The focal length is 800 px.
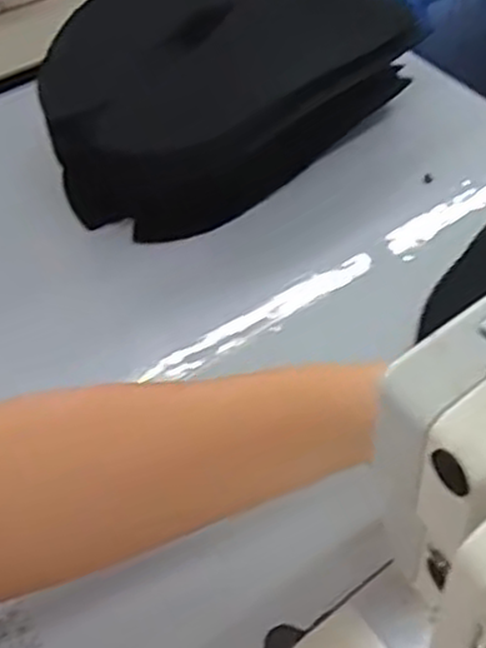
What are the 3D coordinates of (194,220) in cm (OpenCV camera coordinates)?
(-3.5, -7.6, 58.1)

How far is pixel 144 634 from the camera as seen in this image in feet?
1.348

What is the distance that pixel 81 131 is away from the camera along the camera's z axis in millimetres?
504

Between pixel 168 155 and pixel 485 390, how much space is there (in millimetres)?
353

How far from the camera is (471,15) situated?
3.748 feet

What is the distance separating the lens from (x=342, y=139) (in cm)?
62.5

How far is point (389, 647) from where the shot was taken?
392mm

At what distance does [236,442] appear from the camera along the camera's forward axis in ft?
1.220

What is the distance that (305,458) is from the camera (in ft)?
1.237

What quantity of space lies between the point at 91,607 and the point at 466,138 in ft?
1.395

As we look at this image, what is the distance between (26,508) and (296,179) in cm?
33.3

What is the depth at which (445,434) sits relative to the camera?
8.20 inches

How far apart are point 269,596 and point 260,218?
0.271 m

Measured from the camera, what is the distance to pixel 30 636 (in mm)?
412

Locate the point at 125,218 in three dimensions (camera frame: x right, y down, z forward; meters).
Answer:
(-0.083, -0.077, 0.575)

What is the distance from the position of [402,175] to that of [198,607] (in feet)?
1.131

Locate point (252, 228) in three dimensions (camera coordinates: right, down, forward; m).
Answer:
(0.008, -0.071, 0.582)
